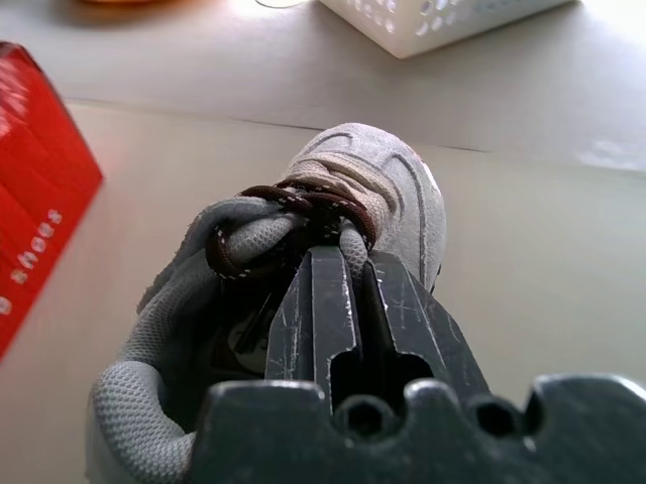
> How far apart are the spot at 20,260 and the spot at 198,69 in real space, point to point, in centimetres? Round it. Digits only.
15
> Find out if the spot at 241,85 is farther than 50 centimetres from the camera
no
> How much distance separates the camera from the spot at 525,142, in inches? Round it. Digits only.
8
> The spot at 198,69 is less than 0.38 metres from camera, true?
yes
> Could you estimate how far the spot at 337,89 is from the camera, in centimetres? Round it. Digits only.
24
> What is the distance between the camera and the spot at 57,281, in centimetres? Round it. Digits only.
17
